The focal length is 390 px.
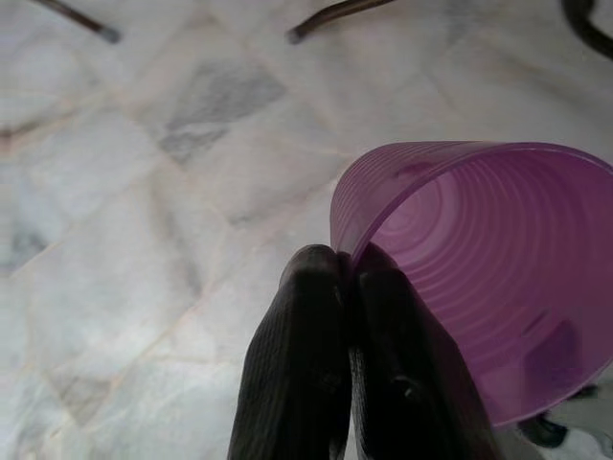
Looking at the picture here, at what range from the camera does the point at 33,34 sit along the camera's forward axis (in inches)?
33.85

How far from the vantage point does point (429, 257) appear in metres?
0.163

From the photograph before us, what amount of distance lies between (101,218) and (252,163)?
339 mm

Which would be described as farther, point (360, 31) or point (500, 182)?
point (360, 31)

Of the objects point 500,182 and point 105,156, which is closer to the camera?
point 500,182

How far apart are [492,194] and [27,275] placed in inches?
37.07

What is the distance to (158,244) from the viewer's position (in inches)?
29.61

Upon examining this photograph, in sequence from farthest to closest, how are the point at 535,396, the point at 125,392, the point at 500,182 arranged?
the point at 125,392 → the point at 500,182 → the point at 535,396

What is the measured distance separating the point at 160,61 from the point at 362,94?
1.417 feet

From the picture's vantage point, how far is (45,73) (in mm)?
848

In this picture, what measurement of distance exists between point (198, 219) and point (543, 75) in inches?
29.70

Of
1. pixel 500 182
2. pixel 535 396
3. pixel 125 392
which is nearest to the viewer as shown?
pixel 535 396

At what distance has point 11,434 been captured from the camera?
750 millimetres

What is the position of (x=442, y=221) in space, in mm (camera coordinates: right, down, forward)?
(54, -3, 160)

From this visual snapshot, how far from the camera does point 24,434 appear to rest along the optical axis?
2.447 ft

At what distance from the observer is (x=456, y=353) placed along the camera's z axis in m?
0.063

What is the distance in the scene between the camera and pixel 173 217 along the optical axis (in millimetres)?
756

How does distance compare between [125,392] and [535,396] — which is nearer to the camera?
[535,396]

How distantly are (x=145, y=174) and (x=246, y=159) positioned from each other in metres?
0.218

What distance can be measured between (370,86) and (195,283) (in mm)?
517

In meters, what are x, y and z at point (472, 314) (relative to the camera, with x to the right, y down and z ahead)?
(0.057, 0.030, 0.137)

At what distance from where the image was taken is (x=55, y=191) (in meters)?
0.823

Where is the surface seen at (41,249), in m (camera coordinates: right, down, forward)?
(-0.565, 0.042, 0.809)
